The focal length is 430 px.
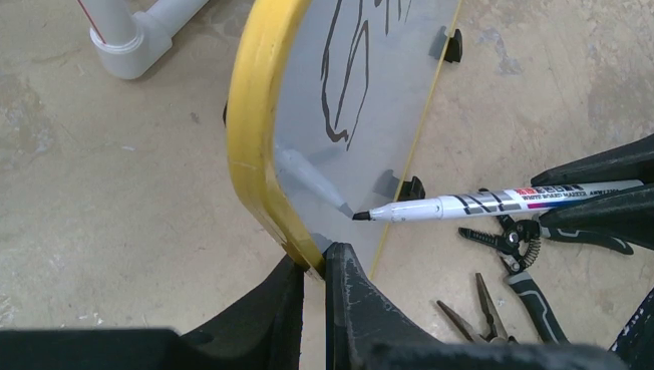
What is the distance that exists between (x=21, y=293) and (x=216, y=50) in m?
0.223

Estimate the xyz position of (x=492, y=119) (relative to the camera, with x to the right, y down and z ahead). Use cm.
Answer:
(15.6, -6.1, 39.8)

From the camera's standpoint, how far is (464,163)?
38.0 centimetres

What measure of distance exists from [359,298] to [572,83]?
436 millimetres

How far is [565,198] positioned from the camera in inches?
6.72

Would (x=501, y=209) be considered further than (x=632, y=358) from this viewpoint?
No

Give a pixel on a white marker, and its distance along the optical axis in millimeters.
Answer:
[495, 203], 171 millimeters

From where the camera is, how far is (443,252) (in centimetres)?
35.4

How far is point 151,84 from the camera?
0.341m

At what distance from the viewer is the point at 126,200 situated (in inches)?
12.44

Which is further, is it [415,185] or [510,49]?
[510,49]

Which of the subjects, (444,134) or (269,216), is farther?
(444,134)

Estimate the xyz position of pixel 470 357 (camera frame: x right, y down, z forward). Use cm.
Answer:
(1.1, 1.3, 3.2)

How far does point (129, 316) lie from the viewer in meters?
0.297

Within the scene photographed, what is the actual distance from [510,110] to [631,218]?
0.257 meters

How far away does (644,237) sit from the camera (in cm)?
17.9

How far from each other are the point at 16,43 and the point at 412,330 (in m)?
0.377

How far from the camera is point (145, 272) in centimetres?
30.6
